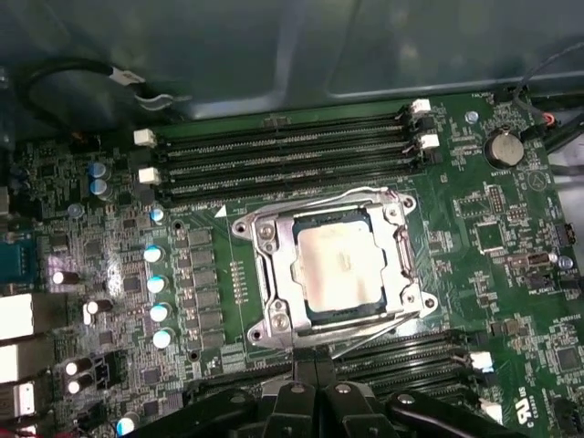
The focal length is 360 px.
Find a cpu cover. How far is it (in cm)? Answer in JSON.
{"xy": [273, 264], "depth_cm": 18.6}
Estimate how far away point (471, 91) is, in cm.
22.1
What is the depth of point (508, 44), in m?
0.18
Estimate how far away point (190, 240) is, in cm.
18.1
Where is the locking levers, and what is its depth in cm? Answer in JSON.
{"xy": [381, 329], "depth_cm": 18.9}
